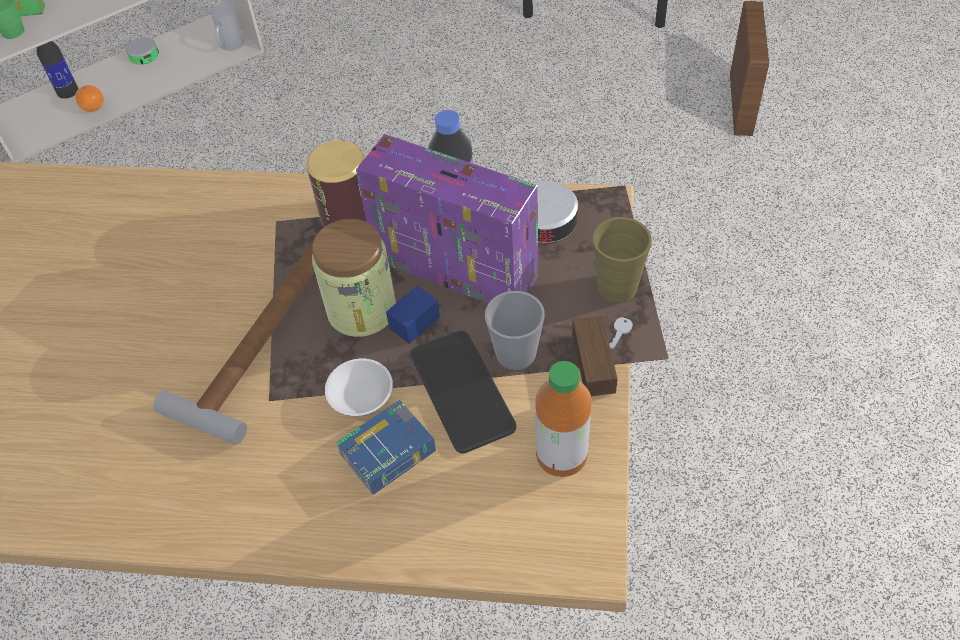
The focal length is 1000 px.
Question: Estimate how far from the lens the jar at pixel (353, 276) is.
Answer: It's about 113.3 cm away.

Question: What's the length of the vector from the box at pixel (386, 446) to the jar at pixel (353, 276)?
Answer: Roughly 19.5 cm.

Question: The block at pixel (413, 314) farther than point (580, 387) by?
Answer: Approximately 19.3 cm.

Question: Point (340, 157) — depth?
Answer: Point (340, 157) sits about 125.7 cm away.

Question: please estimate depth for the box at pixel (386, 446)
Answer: Approximately 110.0 cm.

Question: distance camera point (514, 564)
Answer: Estimated at 104.3 cm.

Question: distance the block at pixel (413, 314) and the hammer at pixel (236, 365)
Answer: About 21.6 cm.

